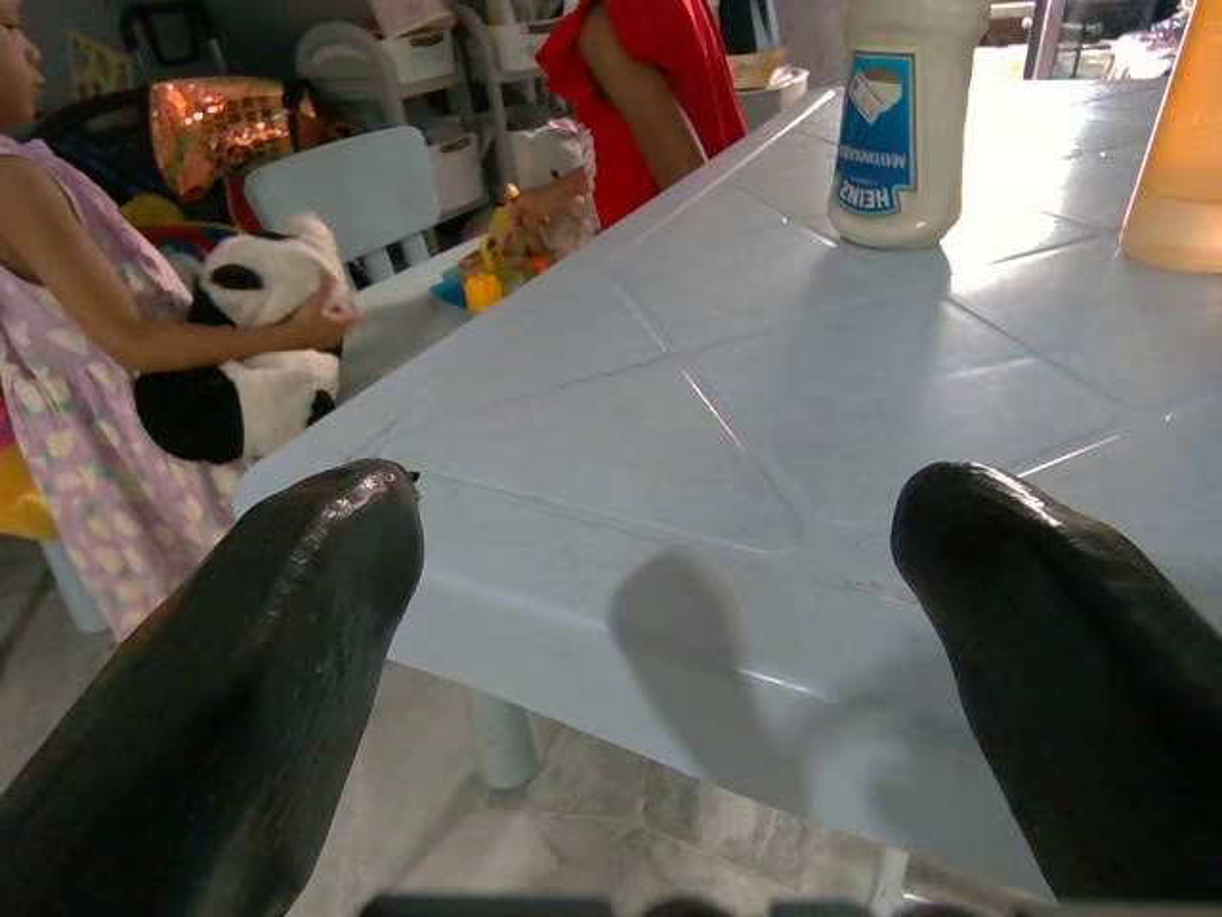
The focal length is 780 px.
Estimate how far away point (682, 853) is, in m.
0.89
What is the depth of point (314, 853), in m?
0.07
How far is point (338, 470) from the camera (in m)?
0.09
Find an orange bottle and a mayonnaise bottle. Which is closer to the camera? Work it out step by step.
Orange bottle: at (1173, 224), depth ≈ 30.9 cm
Mayonnaise bottle: at (898, 186), depth ≈ 34.3 cm
Compare the depths: 30.9 < 34.3
Closer: orange bottle
